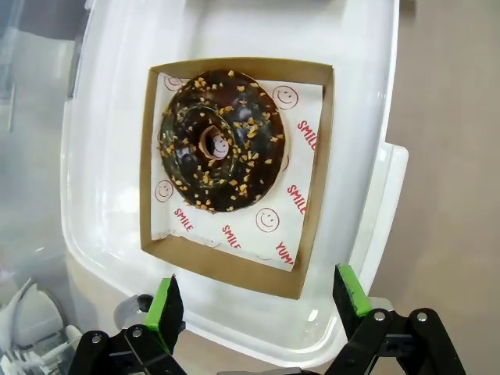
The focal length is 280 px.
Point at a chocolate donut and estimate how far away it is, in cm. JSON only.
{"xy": [245, 137], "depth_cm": 15.7}
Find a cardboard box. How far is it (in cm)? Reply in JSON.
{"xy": [205, 261], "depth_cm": 20.9}
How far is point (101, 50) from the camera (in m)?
0.23
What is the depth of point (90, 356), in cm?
7.4
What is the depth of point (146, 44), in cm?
21.7
